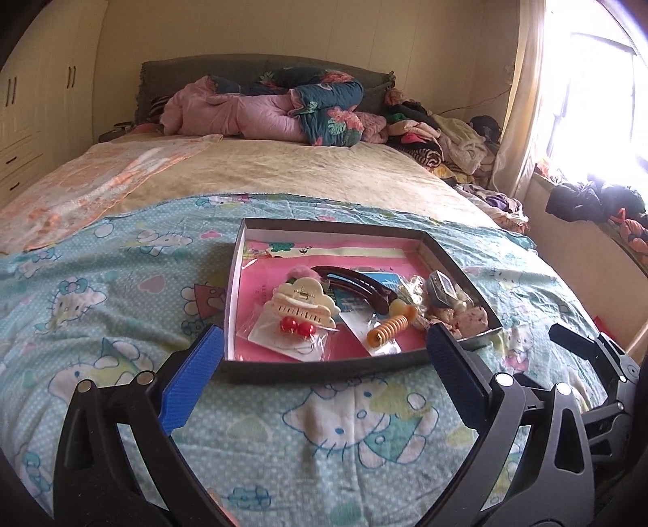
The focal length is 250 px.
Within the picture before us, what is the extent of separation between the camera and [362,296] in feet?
0.90

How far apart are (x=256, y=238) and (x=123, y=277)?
0.20 metres

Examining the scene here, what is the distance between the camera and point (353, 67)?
1674mm

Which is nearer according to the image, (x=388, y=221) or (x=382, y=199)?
(x=388, y=221)

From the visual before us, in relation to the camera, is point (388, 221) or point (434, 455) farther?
point (388, 221)

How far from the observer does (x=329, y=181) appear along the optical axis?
643mm

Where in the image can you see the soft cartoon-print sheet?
(101, 292)

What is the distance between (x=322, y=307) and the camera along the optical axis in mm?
232

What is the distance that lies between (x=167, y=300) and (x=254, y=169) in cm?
50.6

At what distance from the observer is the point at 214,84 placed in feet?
4.46

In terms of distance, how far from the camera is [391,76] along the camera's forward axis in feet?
5.50

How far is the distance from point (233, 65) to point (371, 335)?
2.12m

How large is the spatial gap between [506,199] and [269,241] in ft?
5.44

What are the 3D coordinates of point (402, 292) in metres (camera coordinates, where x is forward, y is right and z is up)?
(0.283, 0.093, -0.040)

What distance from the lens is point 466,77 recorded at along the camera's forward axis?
1778 mm

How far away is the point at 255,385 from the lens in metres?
0.18

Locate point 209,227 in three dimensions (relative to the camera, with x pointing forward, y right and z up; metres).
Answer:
(0.370, -0.182, 0.049)

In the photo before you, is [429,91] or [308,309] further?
[429,91]
